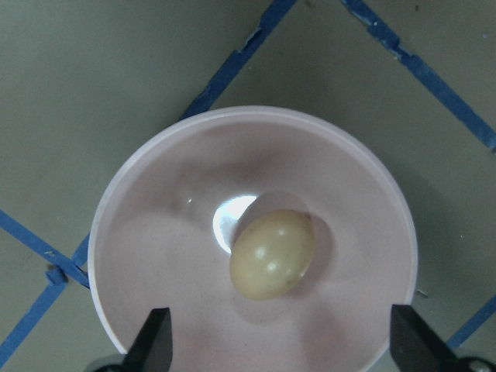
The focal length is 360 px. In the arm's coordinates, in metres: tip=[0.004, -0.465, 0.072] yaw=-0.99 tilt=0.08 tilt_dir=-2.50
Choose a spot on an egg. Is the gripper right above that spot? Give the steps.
Egg: pixel (274, 249)
Going straight down, the gripper lands at: (272, 281)
Offset right in the picture ≈ 0.001 m
Offset up in the picture ≈ 0.018 m
Picture right, in the arm's axes = (cos(yaw), sin(yaw)) = (cos(-0.99), sin(-0.99)) = (0.549, -0.836)
Picture up, in the arm's axes = (-sin(yaw), cos(yaw)) = (0.836, 0.549)
Move = offset right × picture right + offset up × picture up = 0.001 × (0.549, -0.836) + 0.018 × (0.836, 0.549) = (0.016, 0.009) m
Target = tip + move = (0.004, -0.465) + (0.016, 0.009) = (0.020, -0.456) m
Length of the move = √(0.016² + 0.009²) = 0.018 m
Lined up (within 0.02 m)? 0.018 < 0.02, so yes
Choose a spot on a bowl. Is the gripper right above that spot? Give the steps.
Bowl: pixel (225, 167)
Going straight down, the gripper lands at: (272, 281)
Offset right in the picture ≈ -0.025 m
Offset up in the picture ≈ 0.060 m
Picture right, in the arm's axes = (cos(yaw), sin(yaw)) = (cos(-0.99), sin(-0.99)) = (0.549, -0.836)
Picture up, in the arm's axes = (-sin(yaw), cos(yaw)) = (0.836, 0.549)
Move = offset right × picture right + offset up × picture up = -0.025 × (0.549, -0.836) + 0.060 × (0.836, 0.549) = (0.036, 0.054) m
Target = tip + move = (0.004, -0.465) + (0.036, 0.054) = (0.040, -0.411) m
Length of the move = √(0.036² + 0.054²) = 0.065 m
Lined up (within 0.02 m)? 0.065 ≥ 0.02, so no
